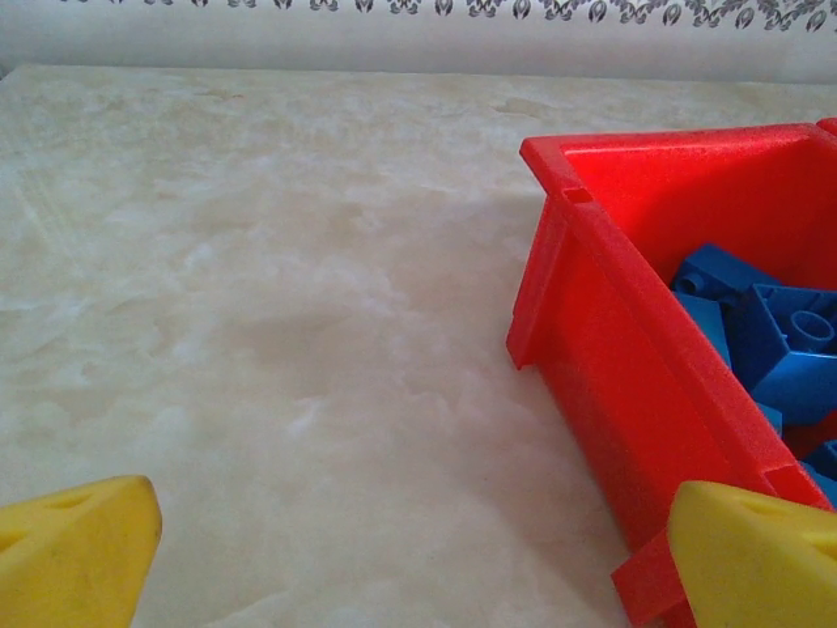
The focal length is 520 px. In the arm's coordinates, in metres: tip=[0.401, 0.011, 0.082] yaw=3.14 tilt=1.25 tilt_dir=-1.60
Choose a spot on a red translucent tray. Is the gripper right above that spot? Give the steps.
Red translucent tray: at (658, 412)
Spot straight below the gripper: (395, 618)
Offset right in the picture ≈ 0.063 m
Offset up in the picture ≈ 0.033 m
Picture right, in the arm's axes = (cos(yaw), sin(yaw)) = (cos(3.14), sin(3.14)) = (-1.000, 0.002)
Picture up, in the arm's axes = (-sin(yaw), cos(yaw)) = (-0.002, -1.000)
Move = offset right * picture right + offset up * picture up = 0.063 * (-1.000, 0.002) + 0.033 * (-0.002, -1.000) = (-0.063, -0.033) m
Target = tip + move = (0.401, 0.011) + (-0.063, -0.033) = (0.338, -0.022) m
Distance to move = sqrt((-0.063)^2 + (-0.033)^2) = 0.071 m
Lined up (within 0.02 m)? 0.071 >= 0.02, so no
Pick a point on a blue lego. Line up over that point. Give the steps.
Blue lego: at (710, 274)
Spot straight below the gripper: (395, 618)
Offset right in the picture ≈ 0.109 m
Offset up in the picture ≈ 0.100 m
Picture right, in the arm's axes = (cos(yaw), sin(yaw)) = (cos(3.14), sin(3.14)) = (-1.000, 0.002)
Picture up, in the arm's axes = (-sin(yaw), cos(yaw)) = (-0.002, -1.000)
Move = offset right * picture right + offset up * picture up = 0.109 * (-1.000, 0.002) + 0.100 * (-0.002, -1.000) = (-0.109, -0.100) m
Target = tip + move = (0.401, 0.011) + (-0.109, -0.100) = (0.292, -0.089) m
Distance to move = sqrt((-0.109)^2 + (-0.100)^2) = 0.148 m
Lined up before moving (within 0.02 m)? 0.148 >= 0.02, so no
